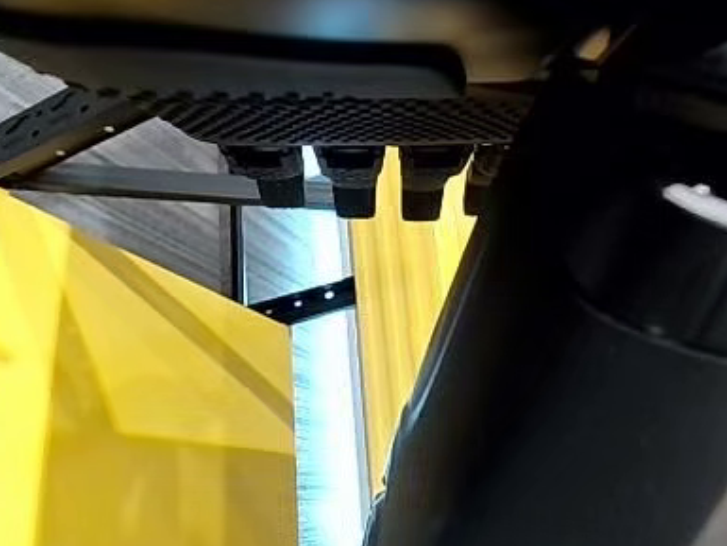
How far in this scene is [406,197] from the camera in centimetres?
16.9

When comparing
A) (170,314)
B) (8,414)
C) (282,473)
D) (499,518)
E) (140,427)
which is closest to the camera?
(499,518)

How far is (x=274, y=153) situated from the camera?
0.14 m

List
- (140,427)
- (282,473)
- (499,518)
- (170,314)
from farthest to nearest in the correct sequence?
(282,473) > (170,314) > (140,427) > (499,518)

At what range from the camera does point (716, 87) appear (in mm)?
57

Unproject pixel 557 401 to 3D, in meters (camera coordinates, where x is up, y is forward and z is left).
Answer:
(-0.015, 0.068, -0.023)

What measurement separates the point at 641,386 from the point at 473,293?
2.3 cm

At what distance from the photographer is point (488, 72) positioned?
6.0 cm

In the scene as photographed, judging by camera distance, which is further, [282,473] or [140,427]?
[282,473]

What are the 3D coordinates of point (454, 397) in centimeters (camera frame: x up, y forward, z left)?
(-1.7, 7.8, -1.3)

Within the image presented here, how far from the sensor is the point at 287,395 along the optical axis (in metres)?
0.80

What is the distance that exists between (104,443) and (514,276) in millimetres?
548

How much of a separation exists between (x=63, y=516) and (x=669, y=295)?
540mm

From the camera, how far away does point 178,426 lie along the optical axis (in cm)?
61.5

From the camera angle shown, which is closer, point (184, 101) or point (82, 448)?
point (184, 101)

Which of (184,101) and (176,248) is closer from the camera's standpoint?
(184,101)

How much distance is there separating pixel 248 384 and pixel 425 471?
2.215 feet

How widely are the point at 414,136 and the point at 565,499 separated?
6.4 centimetres

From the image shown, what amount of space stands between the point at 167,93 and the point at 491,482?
0.07 meters

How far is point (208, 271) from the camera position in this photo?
1.03 metres

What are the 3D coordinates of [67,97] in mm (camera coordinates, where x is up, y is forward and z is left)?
(144, 479, 241)

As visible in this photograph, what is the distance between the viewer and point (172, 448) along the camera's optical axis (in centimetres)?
59.8

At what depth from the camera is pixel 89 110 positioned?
463mm
